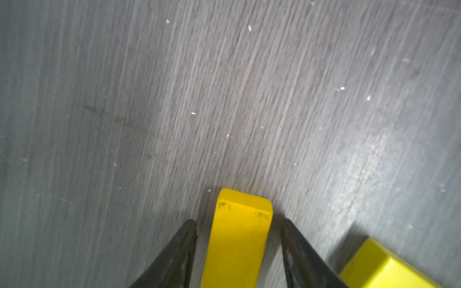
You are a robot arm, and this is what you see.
Could you tell me how far to the left or right the yellow block seen at (x=242, y=219) is from the fingers? Answer: 0.4 cm right.
